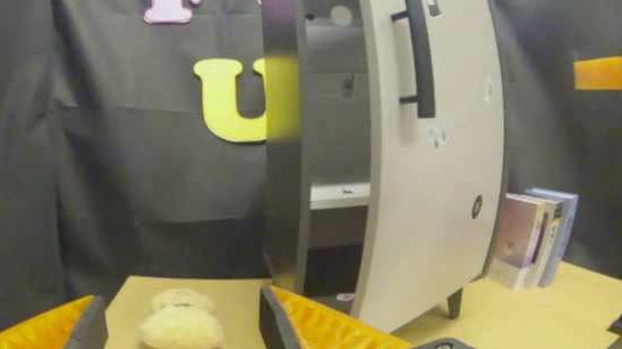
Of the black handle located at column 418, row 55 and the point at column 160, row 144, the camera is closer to the black handle located at column 418, row 55.
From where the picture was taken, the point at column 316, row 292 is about 67 centimetres away.
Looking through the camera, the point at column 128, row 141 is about 95 centimetres away.
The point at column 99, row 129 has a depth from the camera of 90 centimetres.
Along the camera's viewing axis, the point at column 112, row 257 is 99 centimetres out.
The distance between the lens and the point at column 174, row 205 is 103 centimetres.
